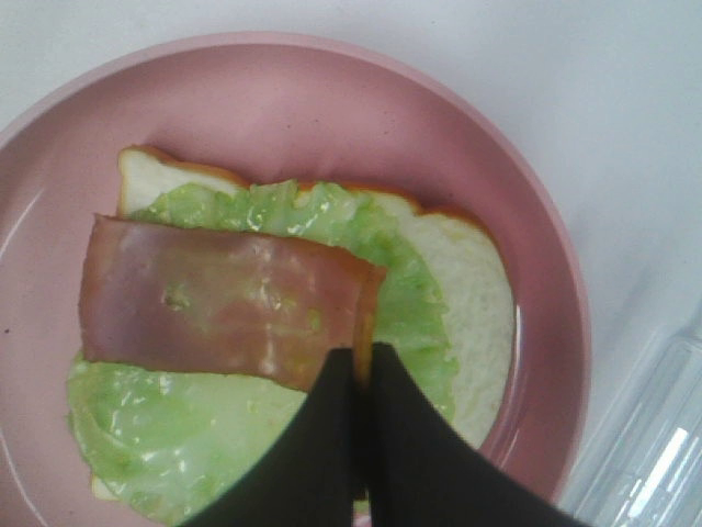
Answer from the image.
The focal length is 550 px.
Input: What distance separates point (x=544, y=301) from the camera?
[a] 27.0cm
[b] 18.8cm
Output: [b] 18.8cm
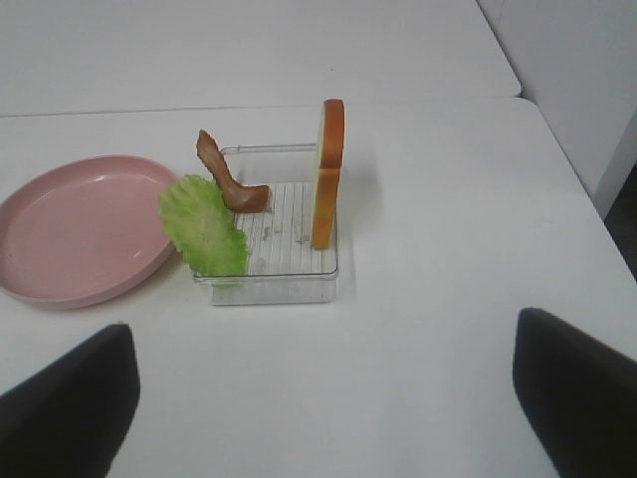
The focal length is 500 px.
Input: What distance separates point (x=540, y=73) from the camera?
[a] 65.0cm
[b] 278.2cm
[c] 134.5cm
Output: [a] 65.0cm
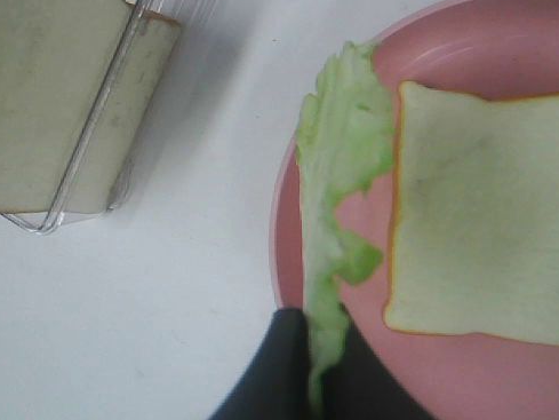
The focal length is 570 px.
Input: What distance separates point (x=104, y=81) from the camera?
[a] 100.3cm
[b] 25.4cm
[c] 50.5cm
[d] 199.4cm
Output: [b] 25.4cm
